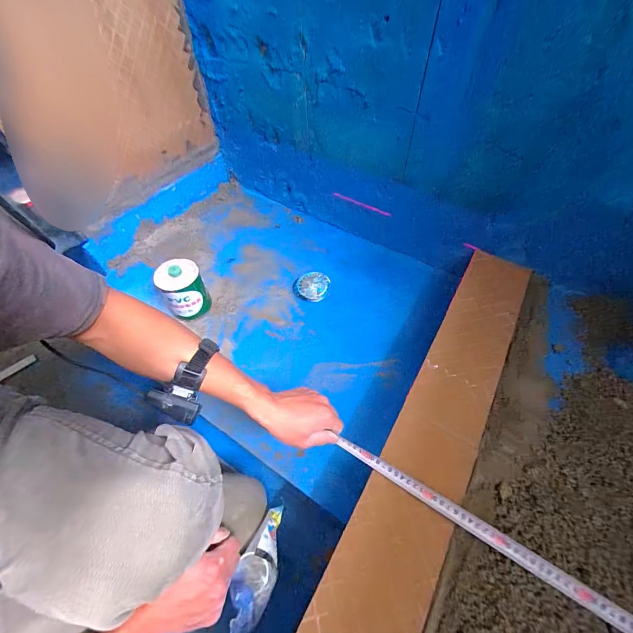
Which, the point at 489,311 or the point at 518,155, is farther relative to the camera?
the point at 489,311

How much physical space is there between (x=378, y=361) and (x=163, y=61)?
0.933 meters

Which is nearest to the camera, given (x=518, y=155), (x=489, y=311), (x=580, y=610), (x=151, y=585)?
(x=151, y=585)

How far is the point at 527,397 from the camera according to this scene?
1.770 ft

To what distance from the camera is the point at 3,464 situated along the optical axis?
259mm

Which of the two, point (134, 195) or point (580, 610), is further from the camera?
point (134, 195)

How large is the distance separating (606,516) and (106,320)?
0.710 meters

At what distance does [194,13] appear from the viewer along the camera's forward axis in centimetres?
75.8

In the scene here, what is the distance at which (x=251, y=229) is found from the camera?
0.984m

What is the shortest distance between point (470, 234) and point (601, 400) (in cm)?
41.8

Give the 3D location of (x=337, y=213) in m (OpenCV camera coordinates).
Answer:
(0.066, -0.318, 0.937)

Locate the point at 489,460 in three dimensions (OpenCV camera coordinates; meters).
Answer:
(0.274, 0.228, 0.479)

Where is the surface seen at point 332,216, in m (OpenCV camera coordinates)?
(0.050, -0.315, 0.947)

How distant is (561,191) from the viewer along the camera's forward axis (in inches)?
23.15

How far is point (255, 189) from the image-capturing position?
1059 mm

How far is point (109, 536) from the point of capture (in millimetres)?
203

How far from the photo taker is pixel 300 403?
44.3 cm

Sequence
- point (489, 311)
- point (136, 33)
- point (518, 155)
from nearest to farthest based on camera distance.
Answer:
point (518, 155), point (489, 311), point (136, 33)

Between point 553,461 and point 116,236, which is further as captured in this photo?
point 116,236

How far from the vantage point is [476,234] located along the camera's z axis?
72.3cm

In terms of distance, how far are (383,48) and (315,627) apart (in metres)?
0.921

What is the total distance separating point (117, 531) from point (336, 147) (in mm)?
894

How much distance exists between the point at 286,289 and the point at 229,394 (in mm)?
450
